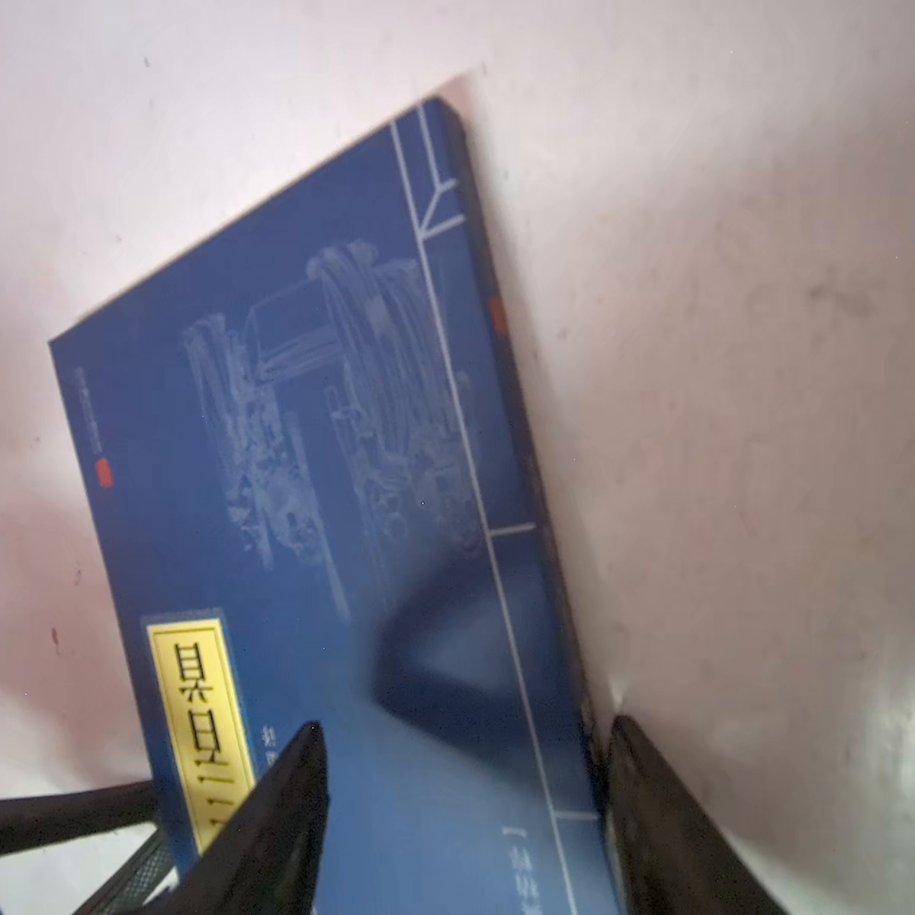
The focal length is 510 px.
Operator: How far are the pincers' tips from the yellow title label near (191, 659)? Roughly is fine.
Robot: Approximately 9 cm.
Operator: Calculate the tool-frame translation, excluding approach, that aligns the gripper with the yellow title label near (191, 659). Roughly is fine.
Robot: Left by 8 cm, down by 2 cm.
